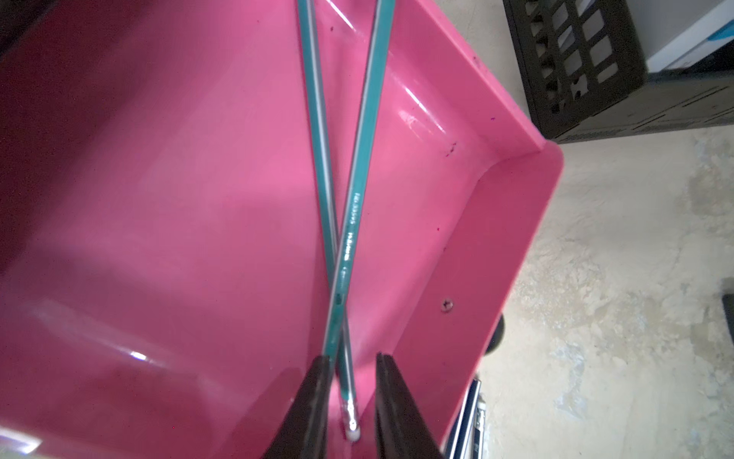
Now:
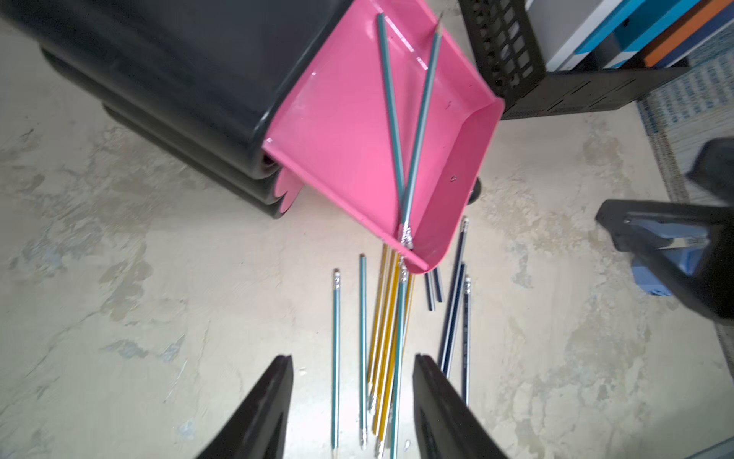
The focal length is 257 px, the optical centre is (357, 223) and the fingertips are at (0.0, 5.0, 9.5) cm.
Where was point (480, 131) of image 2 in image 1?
[520, 198]
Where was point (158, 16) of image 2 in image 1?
out of view
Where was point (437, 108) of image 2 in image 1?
[429, 155]
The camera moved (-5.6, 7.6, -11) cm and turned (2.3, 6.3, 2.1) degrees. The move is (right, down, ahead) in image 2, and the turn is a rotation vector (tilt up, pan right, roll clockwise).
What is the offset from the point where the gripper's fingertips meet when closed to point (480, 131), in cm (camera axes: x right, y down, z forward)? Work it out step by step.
Same point in image 1: (520, 198)
Lens distortion: small
With the camera's turn undone = (520, 198) rotated by (-2.3, -6.3, -2.1) degrees = (482, 204)
Disparity in y = 204 − 131 = 73 px
Pixels from centre = 204 − 223 = -19 px
Depth = (focal length × move down − pixels from centre × move ahead) / disparity = (257 × 7.6 − (-19) × (-11)) / 73 = (1953.2 − 209) / 73 = 1744.2 / 73 = 23.9 cm
Right of the camera ≈ 11.4 cm
Down from the camera ≈ -8.0 cm
Offset = (right, down, depth) − fingertips = (11.4, -8.0, 23.9) − (0.0, 5.0, 9.5) = (11.4, -13.0, 14.4) cm
Is that point where the fingertips would close? no
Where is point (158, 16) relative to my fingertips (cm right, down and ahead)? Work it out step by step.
Same point in image 1: out of view, so can't triangulate
Depth by eye ≈ 13.1 cm
Right of the camera ≈ -10.2 cm
Down from the camera ≈ -9.9 cm
Offset = (right, down, depth) − fingertips = (-10.2, -9.9, 13.1) − (0.0, 5.0, 9.5) = (-10.2, -14.9, 3.6) cm
Is that point where the fingertips would close? no
